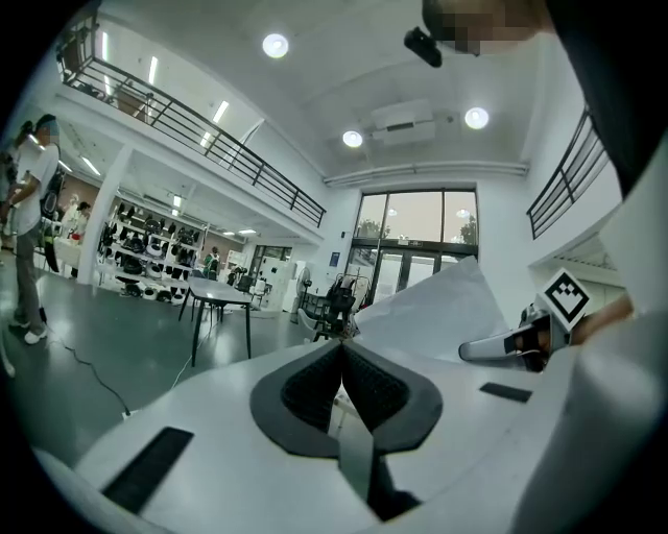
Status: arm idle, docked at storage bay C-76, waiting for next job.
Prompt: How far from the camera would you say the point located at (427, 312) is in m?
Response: Approximately 0.20 metres.

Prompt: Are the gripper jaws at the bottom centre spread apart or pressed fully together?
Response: The gripper jaws are spread apart.

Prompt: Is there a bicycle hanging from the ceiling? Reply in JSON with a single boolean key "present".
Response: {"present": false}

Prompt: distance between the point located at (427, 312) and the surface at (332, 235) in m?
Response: Approximately 4.87 metres.

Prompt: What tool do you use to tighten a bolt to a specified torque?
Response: A torque wrench

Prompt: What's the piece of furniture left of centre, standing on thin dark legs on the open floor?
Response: A table

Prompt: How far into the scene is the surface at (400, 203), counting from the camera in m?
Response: Roughly 4.38 metres from the viewpoint.

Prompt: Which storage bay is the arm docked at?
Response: C-76

